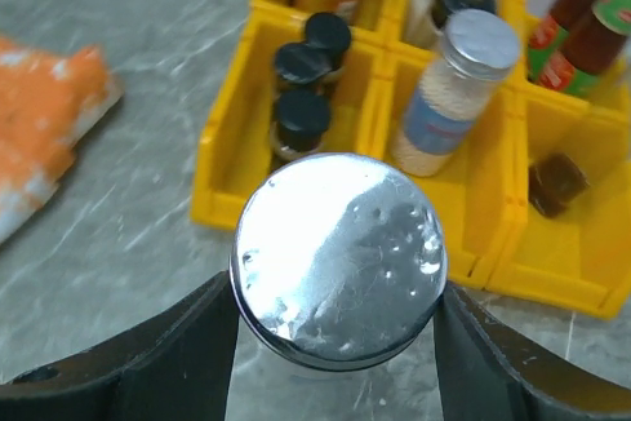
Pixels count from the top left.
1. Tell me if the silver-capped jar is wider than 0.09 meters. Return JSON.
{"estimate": false}
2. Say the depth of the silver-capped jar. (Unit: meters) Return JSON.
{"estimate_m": 0.130}
